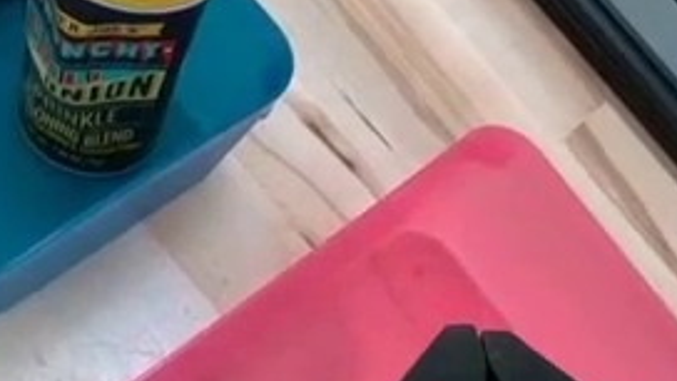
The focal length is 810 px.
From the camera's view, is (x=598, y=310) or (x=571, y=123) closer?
(x=598, y=310)

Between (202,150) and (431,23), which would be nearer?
(202,150)

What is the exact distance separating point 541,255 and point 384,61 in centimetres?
11.3

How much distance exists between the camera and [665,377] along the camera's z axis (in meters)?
0.277

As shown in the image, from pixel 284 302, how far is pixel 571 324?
10.8 centimetres

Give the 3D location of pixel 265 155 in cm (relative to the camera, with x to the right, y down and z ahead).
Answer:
(-2.7, -1.3, 31.5)

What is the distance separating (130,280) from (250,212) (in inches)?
1.97

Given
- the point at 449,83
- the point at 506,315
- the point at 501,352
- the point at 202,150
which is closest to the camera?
the point at 501,352

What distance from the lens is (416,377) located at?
0.086 metres

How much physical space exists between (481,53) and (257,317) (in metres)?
0.170

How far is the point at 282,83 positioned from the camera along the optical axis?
25.6 cm

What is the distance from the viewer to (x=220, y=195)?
302mm

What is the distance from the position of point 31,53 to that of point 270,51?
6.9 cm

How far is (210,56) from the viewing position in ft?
0.923

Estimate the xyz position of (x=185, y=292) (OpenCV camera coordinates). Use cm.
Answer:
(-5.2, 3.5, 28.3)

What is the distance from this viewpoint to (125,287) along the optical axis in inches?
10.86

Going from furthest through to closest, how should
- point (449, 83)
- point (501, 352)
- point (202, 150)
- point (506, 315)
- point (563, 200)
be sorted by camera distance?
point (449, 83), point (506, 315), point (563, 200), point (202, 150), point (501, 352)

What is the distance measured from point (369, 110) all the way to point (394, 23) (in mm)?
49

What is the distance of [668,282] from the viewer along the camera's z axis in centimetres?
36.0

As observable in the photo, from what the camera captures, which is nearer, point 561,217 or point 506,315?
point 561,217

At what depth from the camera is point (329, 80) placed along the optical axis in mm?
340

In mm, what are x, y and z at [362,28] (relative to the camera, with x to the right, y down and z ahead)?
(11, -70, 356)

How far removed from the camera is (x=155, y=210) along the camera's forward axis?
0.288 m
